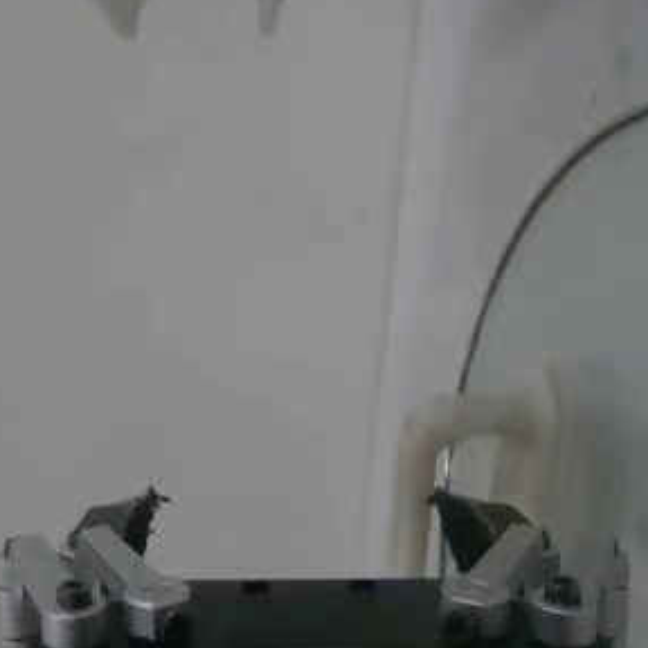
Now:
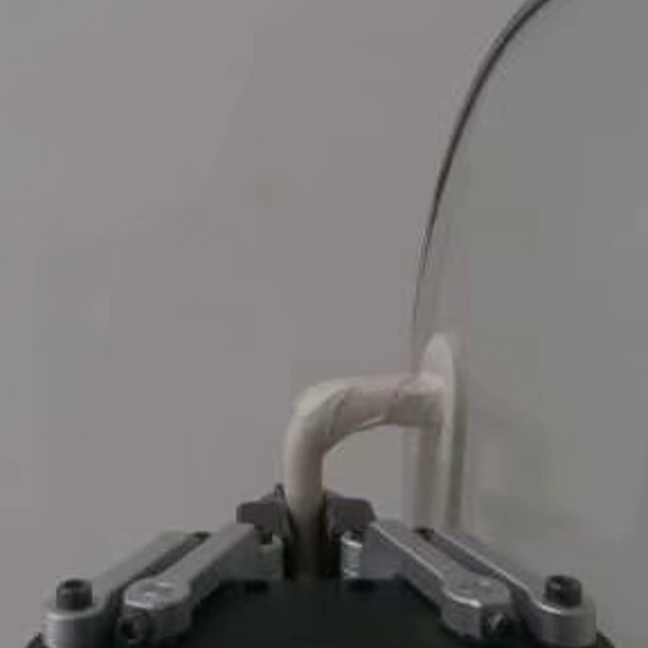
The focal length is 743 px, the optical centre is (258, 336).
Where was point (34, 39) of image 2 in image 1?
out of view
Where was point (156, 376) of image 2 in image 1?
out of view
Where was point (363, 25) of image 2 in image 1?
out of view
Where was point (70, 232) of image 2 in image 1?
out of view
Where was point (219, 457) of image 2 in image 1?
out of view
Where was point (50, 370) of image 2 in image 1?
out of view
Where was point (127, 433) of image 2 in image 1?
out of view
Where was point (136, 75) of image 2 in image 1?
out of view
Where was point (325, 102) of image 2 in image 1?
out of view
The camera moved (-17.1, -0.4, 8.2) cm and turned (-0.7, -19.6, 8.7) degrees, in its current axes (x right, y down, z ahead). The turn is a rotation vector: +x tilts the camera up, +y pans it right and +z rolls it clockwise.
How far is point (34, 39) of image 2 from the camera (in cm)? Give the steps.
Same point in image 1: out of view, so can't triangulate
Depth: about 56.6 cm
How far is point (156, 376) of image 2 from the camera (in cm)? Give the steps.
Same point in image 1: out of view, so can't triangulate
Depth: about 56.2 cm
